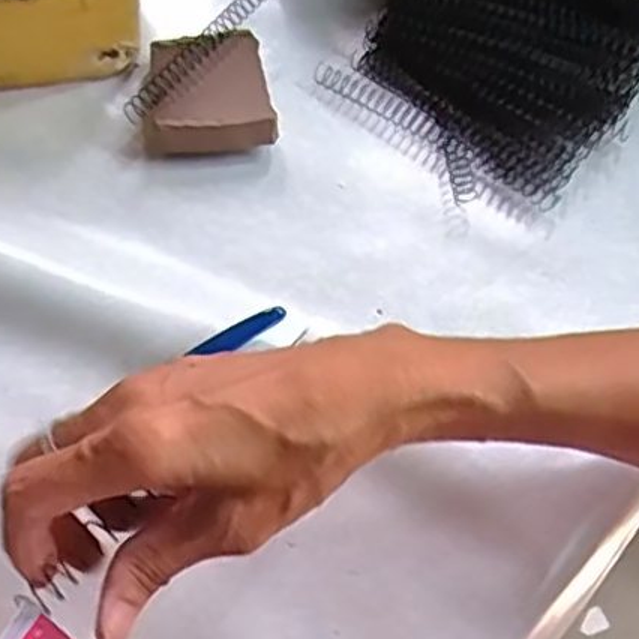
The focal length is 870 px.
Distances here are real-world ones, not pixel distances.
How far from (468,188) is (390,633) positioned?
0.789 feet

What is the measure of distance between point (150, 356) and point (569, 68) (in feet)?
0.935

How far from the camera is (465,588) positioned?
362mm

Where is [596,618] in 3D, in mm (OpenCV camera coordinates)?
(382, 412, 1197)

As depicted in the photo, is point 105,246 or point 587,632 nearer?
point 105,246

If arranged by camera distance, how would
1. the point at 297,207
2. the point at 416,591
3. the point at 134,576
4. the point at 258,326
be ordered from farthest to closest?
the point at 297,207 → the point at 258,326 → the point at 416,591 → the point at 134,576

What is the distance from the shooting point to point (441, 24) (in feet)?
1.672

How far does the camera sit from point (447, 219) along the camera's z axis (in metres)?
0.469

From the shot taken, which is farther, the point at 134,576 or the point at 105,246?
the point at 105,246

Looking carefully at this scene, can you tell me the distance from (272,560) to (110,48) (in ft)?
1.028

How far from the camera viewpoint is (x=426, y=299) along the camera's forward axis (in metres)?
0.440

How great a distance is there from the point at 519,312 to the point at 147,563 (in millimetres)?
240

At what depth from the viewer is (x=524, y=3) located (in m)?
0.514

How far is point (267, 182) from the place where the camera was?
19.15 inches

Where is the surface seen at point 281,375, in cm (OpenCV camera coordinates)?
(-1.2, 1.8, 27.3)

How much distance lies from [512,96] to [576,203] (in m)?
0.073

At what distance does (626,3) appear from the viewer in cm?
50.9

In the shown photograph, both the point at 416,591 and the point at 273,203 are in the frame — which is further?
the point at 273,203

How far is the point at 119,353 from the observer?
414 mm

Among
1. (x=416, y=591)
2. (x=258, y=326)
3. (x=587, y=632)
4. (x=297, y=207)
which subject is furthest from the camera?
(x=587, y=632)

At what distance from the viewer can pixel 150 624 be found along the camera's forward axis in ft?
1.163

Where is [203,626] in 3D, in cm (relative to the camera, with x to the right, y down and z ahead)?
(-4.7, 12.4, 35.1)

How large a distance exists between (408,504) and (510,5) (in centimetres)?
30.9
